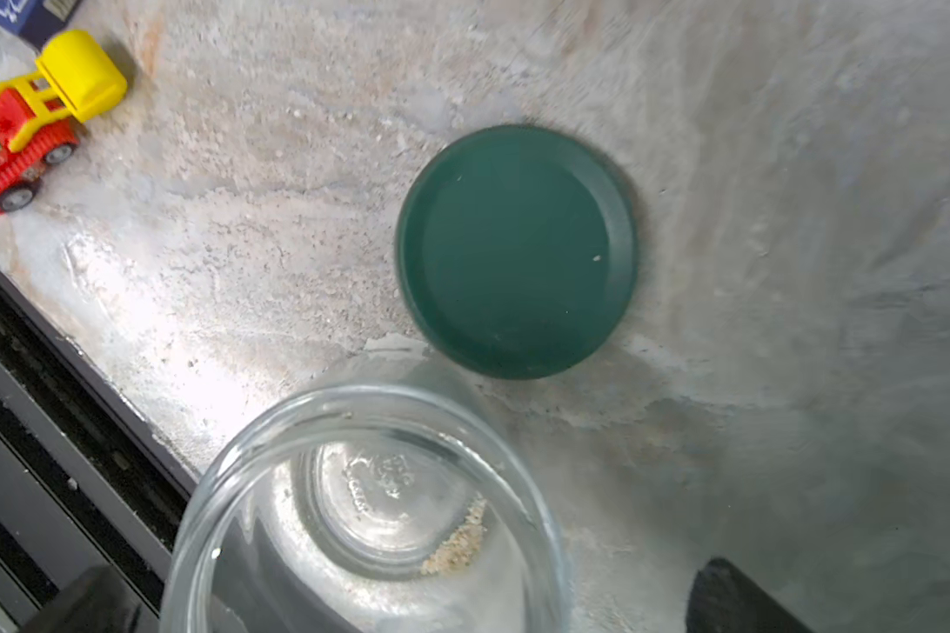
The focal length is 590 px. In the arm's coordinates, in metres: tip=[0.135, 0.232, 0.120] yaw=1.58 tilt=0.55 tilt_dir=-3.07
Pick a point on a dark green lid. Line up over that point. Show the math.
Dark green lid: at (516, 220)
Spot straight below the gripper: (411, 437)
Offset right in the picture ≈ 0.036 m
Offset up in the picture ≈ 0.072 m
Picture right, in the arm's axes = (cos(yaw), sin(yaw)) = (cos(1.58), sin(1.58)) = (-0.009, 1.000)
Picture up, in the arm's axes = (-sin(yaw), cos(yaw)) = (-1.000, -0.009)
Move = offset right × picture right + offset up × picture up = 0.036 × (-0.009, 1.000) + 0.072 × (-1.000, -0.009) = (-0.072, 0.035) m
New position = tip + move = (0.135, 0.232) + (-0.072, 0.035) = (0.063, 0.267) m
Length of the move = √((-0.072)² + 0.035²) = 0.080 m
Lined up before moving (within 0.02 m)? 0.080 ≥ 0.02, so no
